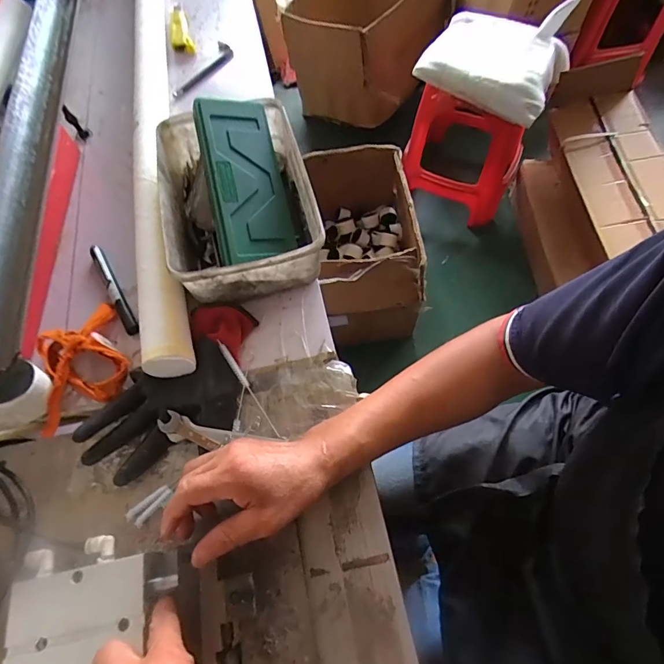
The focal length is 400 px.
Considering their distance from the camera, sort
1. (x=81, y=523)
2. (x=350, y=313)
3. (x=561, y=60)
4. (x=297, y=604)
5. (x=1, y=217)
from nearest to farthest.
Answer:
1. (x=297, y=604)
2. (x=81, y=523)
3. (x=1, y=217)
4. (x=350, y=313)
5. (x=561, y=60)

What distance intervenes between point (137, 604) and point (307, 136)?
1.667 m

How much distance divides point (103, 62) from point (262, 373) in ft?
2.264

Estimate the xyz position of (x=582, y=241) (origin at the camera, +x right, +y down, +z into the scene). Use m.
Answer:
(0.842, -0.304, 1.357)

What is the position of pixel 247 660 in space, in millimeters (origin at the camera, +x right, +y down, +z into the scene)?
(-71, 276, 340)

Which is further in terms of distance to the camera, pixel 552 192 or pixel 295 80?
pixel 295 80

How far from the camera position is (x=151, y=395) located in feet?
1.393

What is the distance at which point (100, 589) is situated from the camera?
333mm

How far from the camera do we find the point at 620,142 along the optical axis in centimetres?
117.1

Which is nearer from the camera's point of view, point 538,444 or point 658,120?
point 538,444

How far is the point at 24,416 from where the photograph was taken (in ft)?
1.409

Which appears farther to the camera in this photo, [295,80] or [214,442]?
[295,80]

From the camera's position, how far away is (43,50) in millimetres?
612

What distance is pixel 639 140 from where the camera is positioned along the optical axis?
1178 millimetres

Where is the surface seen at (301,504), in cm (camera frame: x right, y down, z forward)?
(-2.6, 14.7, 34.5)

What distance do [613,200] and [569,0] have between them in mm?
572

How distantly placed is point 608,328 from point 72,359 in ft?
1.698

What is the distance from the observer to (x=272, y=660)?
13.36 inches

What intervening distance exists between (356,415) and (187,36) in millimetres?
757

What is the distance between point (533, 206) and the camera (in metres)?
1.440

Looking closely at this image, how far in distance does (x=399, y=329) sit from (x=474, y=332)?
75.3 centimetres

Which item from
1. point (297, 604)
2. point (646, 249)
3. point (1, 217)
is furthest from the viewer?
point (1, 217)

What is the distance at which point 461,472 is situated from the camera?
526 millimetres
